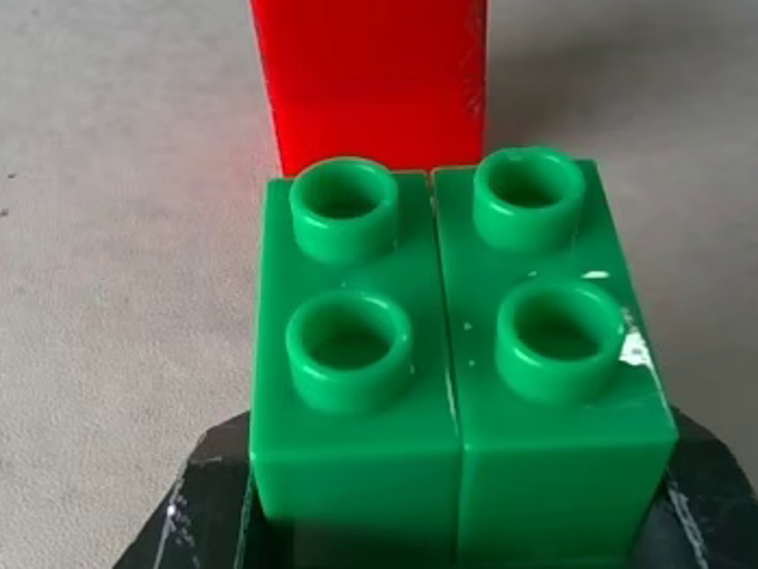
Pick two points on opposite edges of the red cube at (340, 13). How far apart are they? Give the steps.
True size ≈ 3.2 cm
Edge pixels: (253, 16), (488, 9)
Size in the image = sqrt((488 - 253)^2 + (16 - 9)^2) = 235 px
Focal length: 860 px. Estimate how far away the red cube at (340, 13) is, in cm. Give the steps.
Depth = focal length * true size / size in the image = 860 * 3.2 / 235 = 11.7 cm
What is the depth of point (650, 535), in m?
0.072
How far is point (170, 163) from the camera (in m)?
0.149
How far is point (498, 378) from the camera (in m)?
0.070
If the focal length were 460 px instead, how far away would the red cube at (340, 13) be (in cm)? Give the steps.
Depth = focal length * true size / size in the image = 460 * 3.2 / 235 = 6.3 cm
